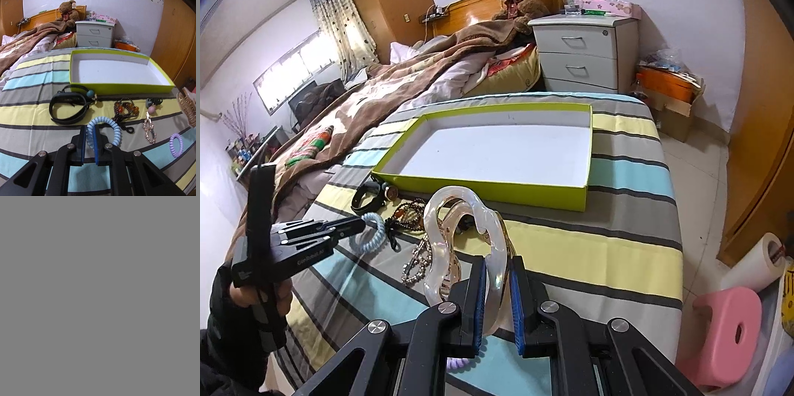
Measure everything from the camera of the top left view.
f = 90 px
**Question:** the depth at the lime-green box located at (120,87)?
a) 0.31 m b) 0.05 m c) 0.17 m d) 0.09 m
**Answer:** c

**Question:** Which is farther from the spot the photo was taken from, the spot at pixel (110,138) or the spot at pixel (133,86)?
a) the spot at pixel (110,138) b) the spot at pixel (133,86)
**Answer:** b

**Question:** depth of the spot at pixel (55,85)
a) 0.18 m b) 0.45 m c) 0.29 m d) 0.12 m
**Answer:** a

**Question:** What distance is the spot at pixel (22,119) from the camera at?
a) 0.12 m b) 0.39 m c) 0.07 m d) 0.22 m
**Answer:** a

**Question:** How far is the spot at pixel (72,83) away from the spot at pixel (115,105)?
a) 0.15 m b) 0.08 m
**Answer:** b

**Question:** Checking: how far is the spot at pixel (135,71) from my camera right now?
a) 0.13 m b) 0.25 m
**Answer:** b

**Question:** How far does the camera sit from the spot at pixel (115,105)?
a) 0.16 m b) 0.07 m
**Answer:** a

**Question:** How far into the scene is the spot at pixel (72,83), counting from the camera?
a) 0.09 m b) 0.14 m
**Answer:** b

